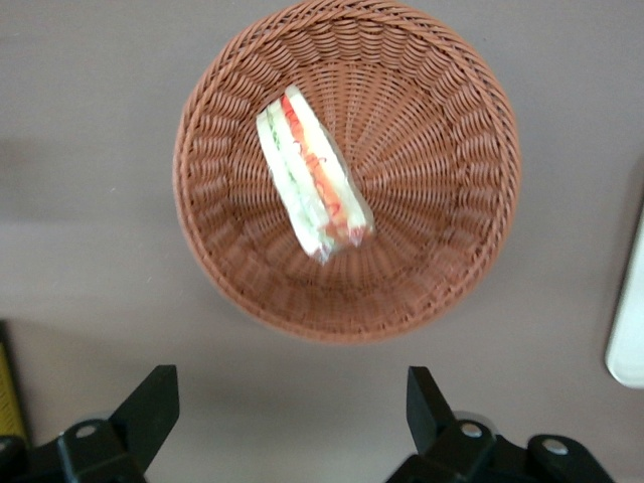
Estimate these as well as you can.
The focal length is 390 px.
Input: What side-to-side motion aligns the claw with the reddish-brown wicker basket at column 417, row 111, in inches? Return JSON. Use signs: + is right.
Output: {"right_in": 3.8}
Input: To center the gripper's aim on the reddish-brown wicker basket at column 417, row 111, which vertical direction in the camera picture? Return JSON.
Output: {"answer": "up"}
